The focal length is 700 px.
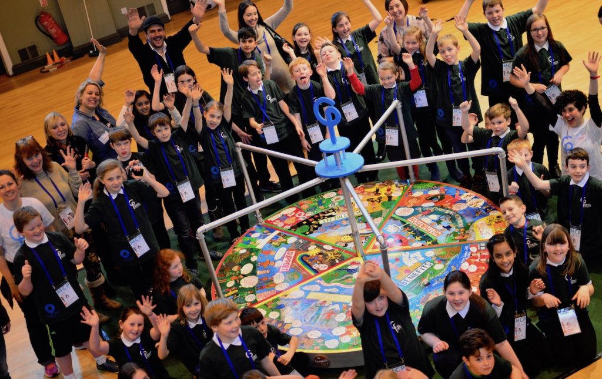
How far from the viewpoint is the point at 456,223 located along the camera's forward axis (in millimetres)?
5453

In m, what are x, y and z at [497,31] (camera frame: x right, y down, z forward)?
(1.80, -1.45, 6.37)

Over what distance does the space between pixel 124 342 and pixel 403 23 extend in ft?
13.6

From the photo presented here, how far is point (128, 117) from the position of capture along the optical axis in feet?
19.6

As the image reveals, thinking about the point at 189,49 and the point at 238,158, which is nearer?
the point at 238,158

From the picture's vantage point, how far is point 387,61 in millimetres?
6285

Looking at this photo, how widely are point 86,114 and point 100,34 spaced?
8367 millimetres

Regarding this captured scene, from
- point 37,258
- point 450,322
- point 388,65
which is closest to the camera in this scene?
point 450,322

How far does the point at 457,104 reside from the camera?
20.2 feet

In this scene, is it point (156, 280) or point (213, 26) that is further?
point (213, 26)

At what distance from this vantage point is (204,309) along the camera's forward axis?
4.68 metres

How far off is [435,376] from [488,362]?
780 millimetres

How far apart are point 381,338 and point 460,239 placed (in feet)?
4.68

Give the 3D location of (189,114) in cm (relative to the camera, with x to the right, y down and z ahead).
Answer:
(-98, -66, 615)

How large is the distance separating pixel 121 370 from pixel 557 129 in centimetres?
390

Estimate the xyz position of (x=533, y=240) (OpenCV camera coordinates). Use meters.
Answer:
(1.66, 0.36, 4.97)

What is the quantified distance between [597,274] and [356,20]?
7591mm

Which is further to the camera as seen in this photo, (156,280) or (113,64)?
(113,64)

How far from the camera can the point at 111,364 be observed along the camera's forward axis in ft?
18.0

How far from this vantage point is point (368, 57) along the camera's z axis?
7.09 metres

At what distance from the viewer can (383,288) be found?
4020 millimetres

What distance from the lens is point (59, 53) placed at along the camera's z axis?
45.9 feet

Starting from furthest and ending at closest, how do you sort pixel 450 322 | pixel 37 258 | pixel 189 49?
pixel 189 49 > pixel 37 258 > pixel 450 322
